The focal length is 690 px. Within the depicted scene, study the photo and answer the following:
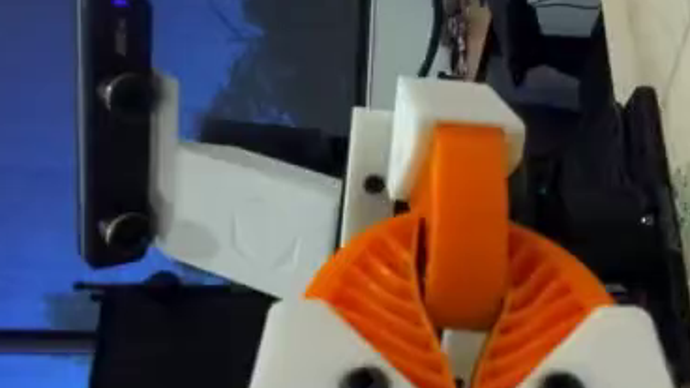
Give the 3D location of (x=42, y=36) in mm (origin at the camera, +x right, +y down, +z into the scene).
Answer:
(-1107, -586, 2751)

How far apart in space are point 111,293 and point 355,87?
1207mm

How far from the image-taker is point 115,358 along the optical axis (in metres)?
1.915

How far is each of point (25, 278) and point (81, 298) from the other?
19.4 centimetres

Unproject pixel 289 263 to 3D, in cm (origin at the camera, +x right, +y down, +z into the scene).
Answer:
(-2.3, 3.0, 30.1)

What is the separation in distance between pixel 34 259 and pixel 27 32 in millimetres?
892

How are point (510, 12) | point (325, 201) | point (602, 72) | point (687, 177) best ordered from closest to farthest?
1. point (325, 201)
2. point (687, 177)
3. point (510, 12)
4. point (602, 72)

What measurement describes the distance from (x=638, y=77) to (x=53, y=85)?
8.392 feet

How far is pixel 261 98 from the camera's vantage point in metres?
2.711

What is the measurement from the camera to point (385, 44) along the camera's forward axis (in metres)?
2.772

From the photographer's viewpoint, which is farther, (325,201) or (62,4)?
(62,4)

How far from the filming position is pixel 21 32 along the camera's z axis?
2758mm

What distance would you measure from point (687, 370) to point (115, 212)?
1.007ft

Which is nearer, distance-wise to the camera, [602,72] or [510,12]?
[510,12]

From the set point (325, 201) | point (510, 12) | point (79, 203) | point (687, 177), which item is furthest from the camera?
point (510, 12)

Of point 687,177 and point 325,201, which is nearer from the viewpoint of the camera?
point 325,201

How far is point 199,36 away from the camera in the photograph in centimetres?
281.1

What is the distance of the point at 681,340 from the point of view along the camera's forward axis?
14.35 inches

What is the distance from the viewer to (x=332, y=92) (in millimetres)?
2719

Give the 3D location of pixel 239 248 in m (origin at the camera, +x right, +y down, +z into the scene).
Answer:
(-0.045, 0.024, 0.311)

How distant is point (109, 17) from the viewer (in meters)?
0.301

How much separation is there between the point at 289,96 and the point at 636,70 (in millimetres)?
2299

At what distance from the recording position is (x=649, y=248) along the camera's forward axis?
0.394 m
